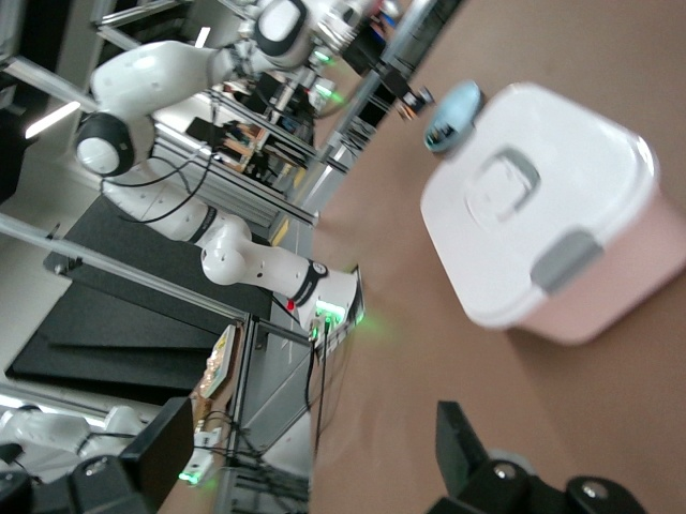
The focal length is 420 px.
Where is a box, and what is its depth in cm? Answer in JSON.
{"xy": [547, 213], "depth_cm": 42.9}
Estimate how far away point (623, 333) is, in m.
0.462
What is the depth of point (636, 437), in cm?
41.0
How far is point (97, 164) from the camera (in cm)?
73.6
